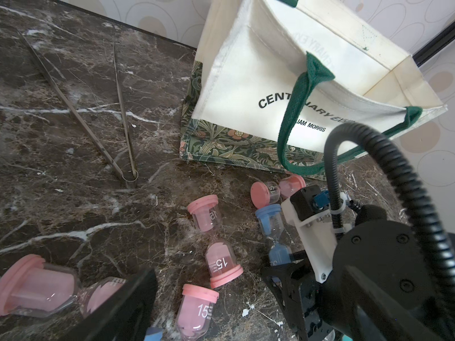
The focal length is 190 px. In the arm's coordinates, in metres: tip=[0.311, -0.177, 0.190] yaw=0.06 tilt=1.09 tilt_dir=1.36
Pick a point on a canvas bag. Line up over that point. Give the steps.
Canvas bag: at (272, 74)
Going straight down, the gripper lands at: (185, 289)
Gap right in the image ≈ 0.034 m
Gap up in the image ≈ 0.187 m
Image right, in the arm's axes = (cos(yaw), sin(yaw)) = (cos(0.06), sin(0.06)) = (0.998, 0.060)
Image up, in the arm's axes = (-sin(yaw), cos(yaw)) = (-0.060, 0.998)
Move = gap right * image right + gap up * image up = 0.034 * (0.998, 0.060) + 0.187 * (-0.060, 0.998) = (0.023, 0.189) m
Goal = tip + move = (0.311, -0.177) + (0.023, 0.189) = (0.334, 0.012) m
Distance to move = sqrt(0.023^2 + 0.189^2) = 0.190 m
Lined up before moving (within 0.02 m)? 0.190 >= 0.02, so no
